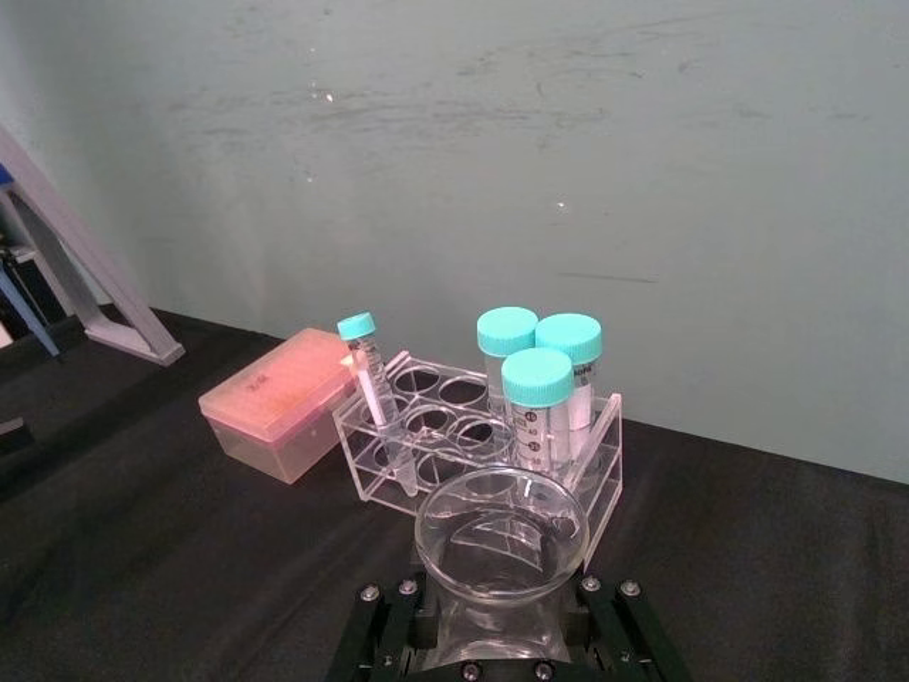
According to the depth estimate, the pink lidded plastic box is 15.3in from the camera.
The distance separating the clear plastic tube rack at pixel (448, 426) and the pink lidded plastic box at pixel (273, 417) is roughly 5.0in.
